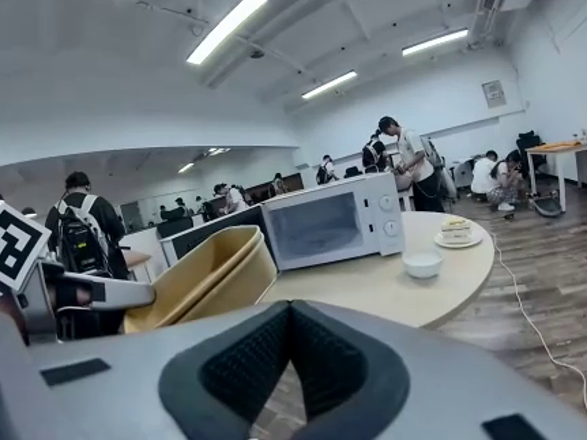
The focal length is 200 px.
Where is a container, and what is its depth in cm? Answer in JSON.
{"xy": [226, 275], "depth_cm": 16.2}
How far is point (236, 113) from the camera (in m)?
4.053
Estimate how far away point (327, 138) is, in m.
5.324
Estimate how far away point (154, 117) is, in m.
2.651
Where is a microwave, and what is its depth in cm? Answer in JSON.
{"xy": [343, 220], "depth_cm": 62.0}
